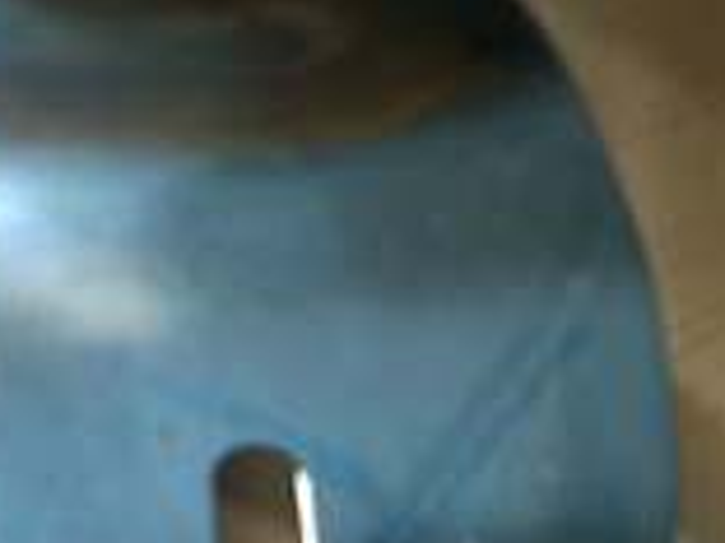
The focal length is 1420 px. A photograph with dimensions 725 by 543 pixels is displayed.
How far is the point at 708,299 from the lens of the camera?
13.6 centimetres

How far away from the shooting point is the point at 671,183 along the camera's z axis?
0.427 feet

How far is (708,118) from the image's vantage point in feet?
0.415

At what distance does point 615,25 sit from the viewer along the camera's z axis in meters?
0.123
